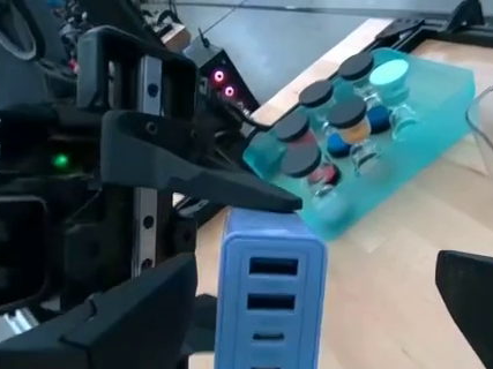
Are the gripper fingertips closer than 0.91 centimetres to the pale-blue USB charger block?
no

